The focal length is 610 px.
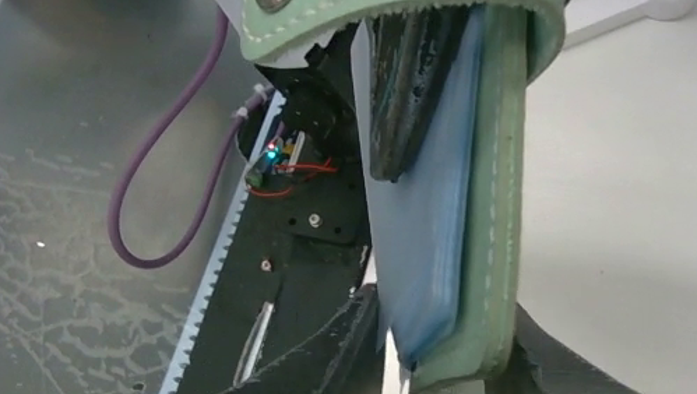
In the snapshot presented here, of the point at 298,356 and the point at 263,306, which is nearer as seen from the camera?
the point at 298,356

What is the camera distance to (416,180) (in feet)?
0.35

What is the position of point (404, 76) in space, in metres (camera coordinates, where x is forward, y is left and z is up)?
(0.103, -0.010, 0.020)

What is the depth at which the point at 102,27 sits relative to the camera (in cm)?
65.8

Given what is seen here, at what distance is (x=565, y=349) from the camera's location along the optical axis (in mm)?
95

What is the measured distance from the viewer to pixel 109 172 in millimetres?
578

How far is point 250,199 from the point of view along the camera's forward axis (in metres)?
0.53

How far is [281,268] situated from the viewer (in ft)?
1.63

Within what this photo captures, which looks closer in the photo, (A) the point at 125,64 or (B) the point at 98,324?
(B) the point at 98,324

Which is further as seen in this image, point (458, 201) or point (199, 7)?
point (199, 7)

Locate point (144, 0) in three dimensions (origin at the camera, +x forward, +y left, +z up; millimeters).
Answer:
(661, 204, 199)

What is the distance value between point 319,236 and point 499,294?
417 millimetres

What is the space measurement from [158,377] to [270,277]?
0.370 ft

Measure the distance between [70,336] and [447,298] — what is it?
0.50 m

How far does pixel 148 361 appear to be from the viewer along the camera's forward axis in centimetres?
49.1

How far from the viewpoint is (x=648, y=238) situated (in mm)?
439

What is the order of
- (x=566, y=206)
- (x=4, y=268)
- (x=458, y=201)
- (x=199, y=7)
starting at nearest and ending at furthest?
1. (x=458, y=201)
2. (x=566, y=206)
3. (x=4, y=268)
4. (x=199, y=7)

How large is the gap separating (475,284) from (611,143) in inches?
17.68

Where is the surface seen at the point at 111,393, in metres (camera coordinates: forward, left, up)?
(0.487, 0.180, -0.152)

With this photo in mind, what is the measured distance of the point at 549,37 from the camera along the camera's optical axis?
0.08m

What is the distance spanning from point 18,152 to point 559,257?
50.0cm

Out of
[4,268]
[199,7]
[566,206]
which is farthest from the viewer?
[199,7]

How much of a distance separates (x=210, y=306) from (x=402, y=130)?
419mm
